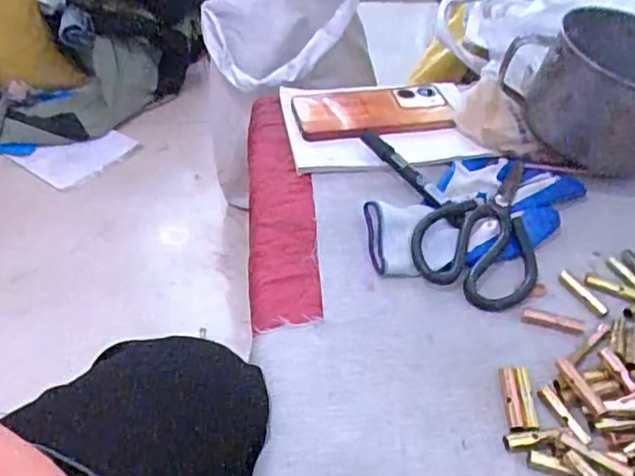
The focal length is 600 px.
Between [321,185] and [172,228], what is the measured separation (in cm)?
72.3

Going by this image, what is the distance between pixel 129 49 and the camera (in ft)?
3.915

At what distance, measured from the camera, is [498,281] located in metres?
0.453

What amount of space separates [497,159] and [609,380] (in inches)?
8.95

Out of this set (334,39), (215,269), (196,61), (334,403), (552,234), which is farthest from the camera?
(196,61)

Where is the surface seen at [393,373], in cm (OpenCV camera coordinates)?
(5.1, 9.1, 40.2)

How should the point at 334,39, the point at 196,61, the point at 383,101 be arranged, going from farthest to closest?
the point at 196,61 > the point at 334,39 > the point at 383,101

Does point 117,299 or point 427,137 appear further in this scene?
point 117,299

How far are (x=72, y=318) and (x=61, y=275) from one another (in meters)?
0.096

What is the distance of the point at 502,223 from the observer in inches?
19.16

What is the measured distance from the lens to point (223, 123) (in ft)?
3.738

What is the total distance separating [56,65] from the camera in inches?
47.50

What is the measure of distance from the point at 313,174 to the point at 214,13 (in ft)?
1.763

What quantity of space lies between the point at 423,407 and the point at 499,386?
53 mm

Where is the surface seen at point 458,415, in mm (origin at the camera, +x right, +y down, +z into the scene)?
(90, 113, 381)

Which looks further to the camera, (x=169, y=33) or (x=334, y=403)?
(x=169, y=33)

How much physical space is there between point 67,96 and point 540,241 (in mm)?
1071

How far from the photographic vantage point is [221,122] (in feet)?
3.775

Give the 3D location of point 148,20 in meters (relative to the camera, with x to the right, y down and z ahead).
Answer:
(-0.317, -0.410, 1.126)

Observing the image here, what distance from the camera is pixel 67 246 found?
3.775ft

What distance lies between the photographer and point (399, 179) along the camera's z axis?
0.529m

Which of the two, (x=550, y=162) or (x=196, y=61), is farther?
(x=196, y=61)

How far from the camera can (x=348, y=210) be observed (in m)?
0.507
